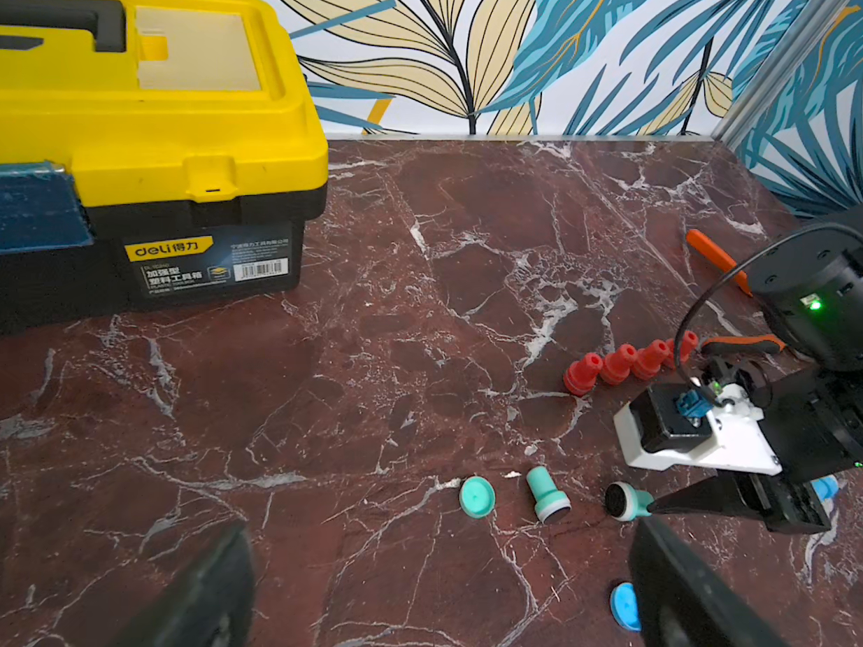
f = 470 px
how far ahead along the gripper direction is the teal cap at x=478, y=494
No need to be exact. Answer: I'd say 19 centimetres.
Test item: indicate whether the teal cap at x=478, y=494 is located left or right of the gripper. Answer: Going by the photo, right.
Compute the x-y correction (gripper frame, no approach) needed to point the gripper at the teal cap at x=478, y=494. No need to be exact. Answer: Shift 3 centimetres to the right and 22 centimetres down.
